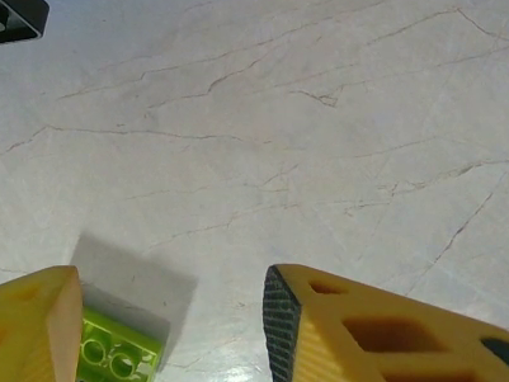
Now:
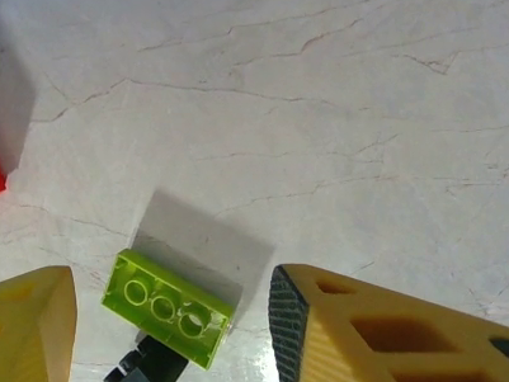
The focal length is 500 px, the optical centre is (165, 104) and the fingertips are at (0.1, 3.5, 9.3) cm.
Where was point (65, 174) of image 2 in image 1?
out of view
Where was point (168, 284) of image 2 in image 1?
[97, 327]
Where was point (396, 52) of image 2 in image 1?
[291, 89]
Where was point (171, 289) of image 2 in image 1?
[101, 332]
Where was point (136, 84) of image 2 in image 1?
[57, 131]
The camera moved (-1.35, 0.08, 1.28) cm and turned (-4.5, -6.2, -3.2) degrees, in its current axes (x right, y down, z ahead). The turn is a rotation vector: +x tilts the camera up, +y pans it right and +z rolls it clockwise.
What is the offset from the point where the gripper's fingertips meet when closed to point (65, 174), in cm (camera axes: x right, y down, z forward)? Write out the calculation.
Same point in image 1: out of view, so can't triangulate
Estimated depth: about 28.0 cm
Right of the camera = (x - centre x) * depth / focal length = (65 - 165) * 28.0 / 500 = -5.6 cm
Down from the camera = (y - centre y) * depth / focal length = (174 - 104) * 28.0 / 500 = 3.9 cm
From the fingertips = (right, down, depth) - fingertips = (-5.6, 3.9, 28.0) - (0.1, 3.5, 9.3) = (-5.7, 0.4, 18.7) cm
Between the fingers? no
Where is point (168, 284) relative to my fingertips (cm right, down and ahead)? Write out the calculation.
Same point in image 1: (97, 327)
Lens distortion: small
Without the rotation = (97, 327) rotated by (4.5, 6.2, 3.2) degrees = (142, 277)
Parallax in x = 142 - 168 = -26 px
Pixels from centre = 142 - 165 = -23 px
Depth = (focal length * move right - pixels from centre * move ahead) / parallax = (500 * (-1.35) - (-23) * 1.28) / (-26) = (-675 - (-29.44)) / (-26) = -645.56 / (-26) = 24.8 cm
Right of the camera = (x - centre x) * depth / focal length = (168 - 165) * 24.8 / 500 = 0.1 cm
Down from the camera = (y - centre y) * depth / focal length = (284 - 104) * 24.8 / 500 = 8.9 cm
From the fingertips = (right, down, depth) - fingertips = (0.1, 8.9, 24.8) - (0.1, 3.5, 9.3) = (0.0, 5.4, 15.5) cm
Between the fingers? no
